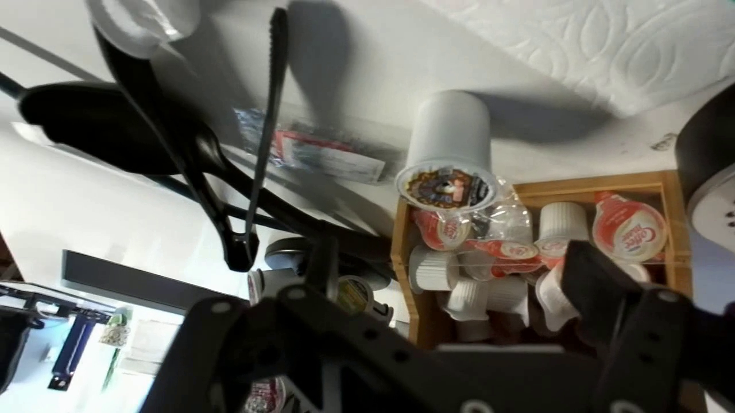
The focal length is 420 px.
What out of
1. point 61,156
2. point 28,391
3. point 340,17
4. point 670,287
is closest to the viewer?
point 340,17

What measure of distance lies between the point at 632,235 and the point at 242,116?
0.234 metres

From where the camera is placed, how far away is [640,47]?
0.163 metres

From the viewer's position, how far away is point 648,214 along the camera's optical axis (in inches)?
9.03

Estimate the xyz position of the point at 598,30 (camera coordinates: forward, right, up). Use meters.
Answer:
(0.160, 0.086, 0.067)

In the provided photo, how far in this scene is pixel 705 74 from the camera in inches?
6.57

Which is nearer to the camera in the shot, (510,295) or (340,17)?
(340,17)

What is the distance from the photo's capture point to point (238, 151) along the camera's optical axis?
294 mm

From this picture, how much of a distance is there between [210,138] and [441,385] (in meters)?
0.230

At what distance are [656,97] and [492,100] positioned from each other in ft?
0.224

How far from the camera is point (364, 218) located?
1.195ft

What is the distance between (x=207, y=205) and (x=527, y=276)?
230 mm

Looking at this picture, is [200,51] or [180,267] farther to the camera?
[180,267]

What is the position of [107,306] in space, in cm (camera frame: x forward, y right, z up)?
(140.5, -87.9, -33.0)

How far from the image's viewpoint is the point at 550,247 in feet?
0.867

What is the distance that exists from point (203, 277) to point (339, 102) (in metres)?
0.585

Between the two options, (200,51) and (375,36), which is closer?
(375,36)

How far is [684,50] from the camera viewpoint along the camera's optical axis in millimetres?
160

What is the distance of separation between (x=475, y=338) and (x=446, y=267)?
0.084m

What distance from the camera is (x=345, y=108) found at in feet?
0.752

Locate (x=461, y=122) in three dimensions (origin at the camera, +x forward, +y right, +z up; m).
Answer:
(0.194, 0.042, 0.039)

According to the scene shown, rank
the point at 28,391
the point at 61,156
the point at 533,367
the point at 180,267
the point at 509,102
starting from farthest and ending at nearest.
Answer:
the point at 28,391
the point at 180,267
the point at 61,156
the point at 509,102
the point at 533,367

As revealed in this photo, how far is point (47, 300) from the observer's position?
56.70 inches
